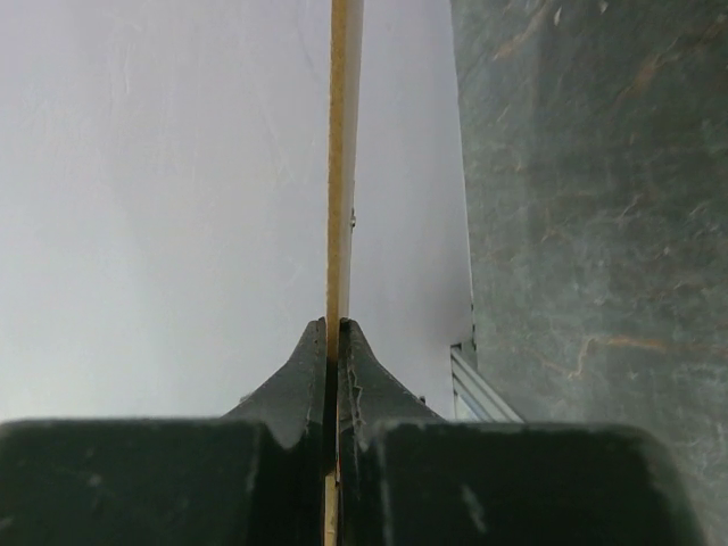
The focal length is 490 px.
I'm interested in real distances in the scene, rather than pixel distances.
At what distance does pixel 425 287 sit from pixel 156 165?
38.3cm

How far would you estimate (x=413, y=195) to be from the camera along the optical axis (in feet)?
2.126

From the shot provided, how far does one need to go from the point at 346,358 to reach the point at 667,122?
0.884 ft

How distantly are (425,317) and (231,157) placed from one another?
0.342m

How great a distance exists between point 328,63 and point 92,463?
606 mm

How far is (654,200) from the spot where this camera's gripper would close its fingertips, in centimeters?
25.0

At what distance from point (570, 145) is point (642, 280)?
0.370ft

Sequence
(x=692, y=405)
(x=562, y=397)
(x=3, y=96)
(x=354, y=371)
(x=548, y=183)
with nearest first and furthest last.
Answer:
(x=354, y=371), (x=692, y=405), (x=548, y=183), (x=562, y=397), (x=3, y=96)

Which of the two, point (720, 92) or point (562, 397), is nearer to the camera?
point (720, 92)

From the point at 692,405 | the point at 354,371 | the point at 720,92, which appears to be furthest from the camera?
the point at 692,405

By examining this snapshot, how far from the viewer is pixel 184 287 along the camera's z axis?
2.021ft

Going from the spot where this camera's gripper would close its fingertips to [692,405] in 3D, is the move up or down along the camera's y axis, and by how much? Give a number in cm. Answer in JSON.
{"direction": "down", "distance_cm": 6.4}

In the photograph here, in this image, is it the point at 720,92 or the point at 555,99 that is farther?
the point at 555,99

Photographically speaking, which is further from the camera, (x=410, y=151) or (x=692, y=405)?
(x=410, y=151)

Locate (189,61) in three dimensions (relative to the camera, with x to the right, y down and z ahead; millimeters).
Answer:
(-197, -238, 543)

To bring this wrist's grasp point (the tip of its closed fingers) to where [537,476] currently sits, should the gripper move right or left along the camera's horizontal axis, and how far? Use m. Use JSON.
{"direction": "right", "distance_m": 0.020}

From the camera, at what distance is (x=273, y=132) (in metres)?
0.586

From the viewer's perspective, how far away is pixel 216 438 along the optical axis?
0.032 m

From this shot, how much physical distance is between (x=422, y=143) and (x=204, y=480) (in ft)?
2.068

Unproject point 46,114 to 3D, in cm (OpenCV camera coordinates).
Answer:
(-35.3, -17.6, 52.4)

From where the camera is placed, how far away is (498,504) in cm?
3.0

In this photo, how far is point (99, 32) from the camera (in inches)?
20.25

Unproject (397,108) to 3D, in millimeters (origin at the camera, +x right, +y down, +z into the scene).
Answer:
(40, -203, 610)

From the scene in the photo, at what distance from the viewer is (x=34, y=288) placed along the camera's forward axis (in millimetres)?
573

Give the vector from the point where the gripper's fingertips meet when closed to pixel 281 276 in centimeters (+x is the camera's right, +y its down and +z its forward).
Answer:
(-9.9, -1.2, 49.2)

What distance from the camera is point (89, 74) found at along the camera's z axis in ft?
1.717

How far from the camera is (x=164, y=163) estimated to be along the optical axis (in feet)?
1.862
